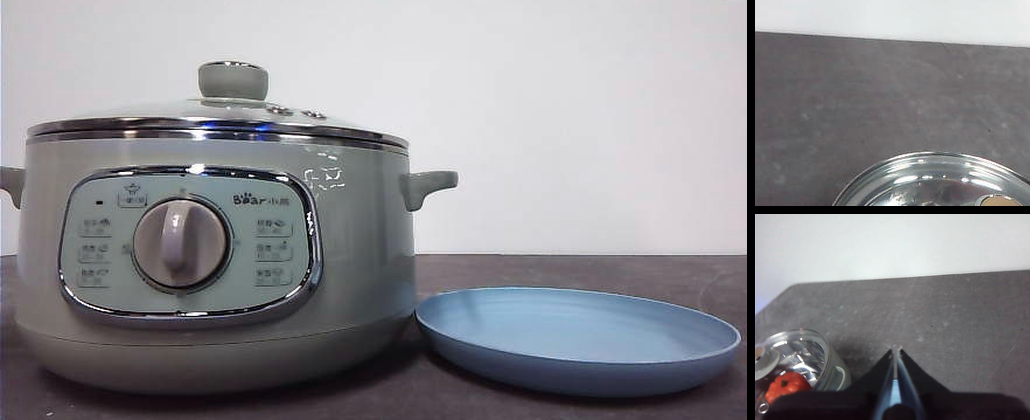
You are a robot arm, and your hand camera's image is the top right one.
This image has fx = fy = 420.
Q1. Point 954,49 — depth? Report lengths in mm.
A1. about 906 mm

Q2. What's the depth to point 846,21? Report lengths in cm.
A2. about 80.5 cm

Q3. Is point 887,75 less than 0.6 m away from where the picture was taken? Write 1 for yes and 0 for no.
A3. 0

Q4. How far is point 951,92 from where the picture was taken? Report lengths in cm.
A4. about 75.8 cm

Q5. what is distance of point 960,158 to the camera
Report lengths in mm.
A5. about 395 mm

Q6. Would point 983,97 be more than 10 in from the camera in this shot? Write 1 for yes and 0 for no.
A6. 1

